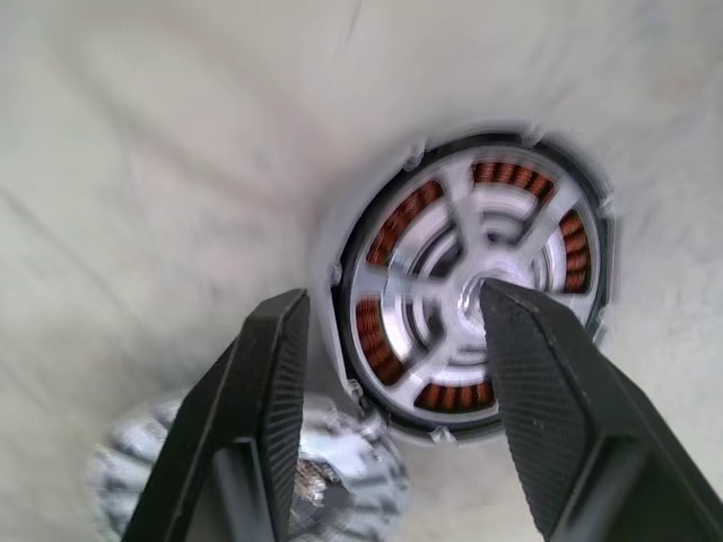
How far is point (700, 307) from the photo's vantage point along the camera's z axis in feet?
0.612

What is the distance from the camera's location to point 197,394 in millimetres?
66

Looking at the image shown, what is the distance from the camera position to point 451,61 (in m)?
0.128

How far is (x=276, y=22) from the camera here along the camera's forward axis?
114mm

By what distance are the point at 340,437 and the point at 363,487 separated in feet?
0.084

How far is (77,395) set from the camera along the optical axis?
0.128 meters

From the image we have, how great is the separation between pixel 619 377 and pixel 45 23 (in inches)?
5.40

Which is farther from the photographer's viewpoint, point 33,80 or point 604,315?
point 604,315

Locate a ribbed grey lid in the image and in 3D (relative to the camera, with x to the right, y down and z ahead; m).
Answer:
(329, 480), at (-0.008, 0.068, 0.143)

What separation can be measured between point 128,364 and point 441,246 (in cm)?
9.8

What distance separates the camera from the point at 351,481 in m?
0.144

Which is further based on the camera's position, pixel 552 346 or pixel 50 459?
pixel 50 459

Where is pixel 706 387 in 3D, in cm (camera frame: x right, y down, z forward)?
(16.3, 5.5, 20.3)

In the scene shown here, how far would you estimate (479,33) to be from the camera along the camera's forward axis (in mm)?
128

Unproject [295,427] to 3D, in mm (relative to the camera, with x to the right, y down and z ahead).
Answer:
(-10, 27, 77)

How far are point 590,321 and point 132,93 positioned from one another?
157mm

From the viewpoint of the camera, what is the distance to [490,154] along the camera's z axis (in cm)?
13.0
